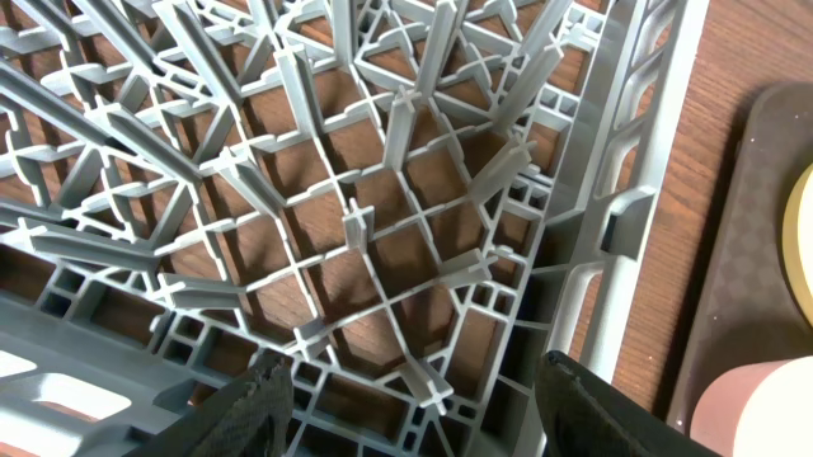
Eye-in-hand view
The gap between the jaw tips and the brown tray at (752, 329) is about 28.2 centimeters.
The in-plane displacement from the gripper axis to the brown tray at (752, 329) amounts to 22.3 centimeters right and 10.3 centimeters down.
